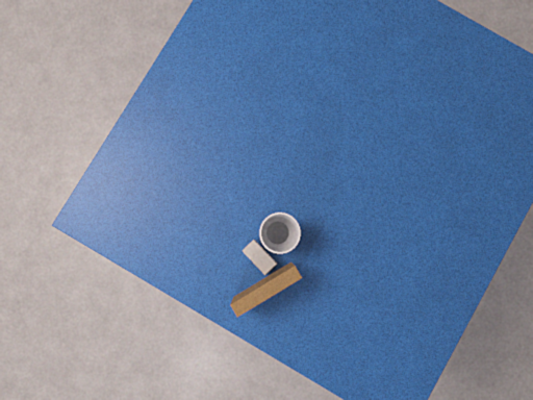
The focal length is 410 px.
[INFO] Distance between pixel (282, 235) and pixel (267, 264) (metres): 0.07 m
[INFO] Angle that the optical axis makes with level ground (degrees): 86 degrees
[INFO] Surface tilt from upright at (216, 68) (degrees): 90 degrees
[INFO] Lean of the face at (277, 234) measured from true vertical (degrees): 90 degrees
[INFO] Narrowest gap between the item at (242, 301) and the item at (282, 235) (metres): 0.03 m
